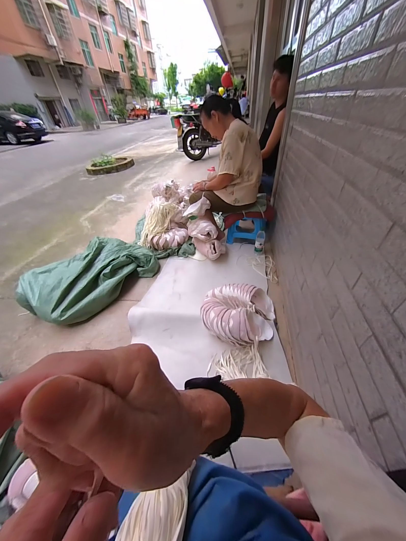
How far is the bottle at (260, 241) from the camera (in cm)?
145.8
